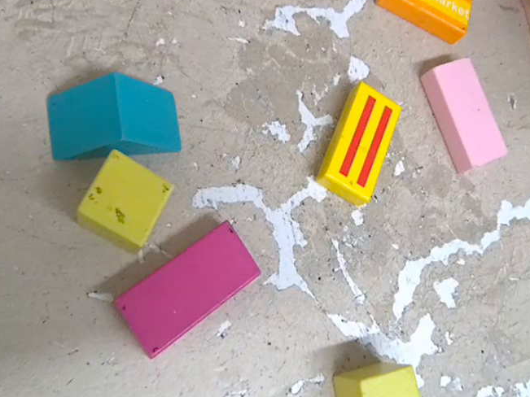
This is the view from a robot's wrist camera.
Operator: Estimate depth: the teal roof block seen at (111, 115).
Robot: 23.7 cm
Operator: To grasp the magenta block seen at (187, 288), what opening width is needed?
Robot: 2.8 cm
Operator: what is distance of the magenta block seen at (187, 288) to the camera
Robot: 24.4 cm
Operator: Based on this photo, what's the distance between the teal roof block seen at (111, 115) and the magenta block seen at (187, 288)?
Robot: 7.8 cm
Operator: How long is the magenta block seen at (187, 288)?
Robot: 6.0 cm
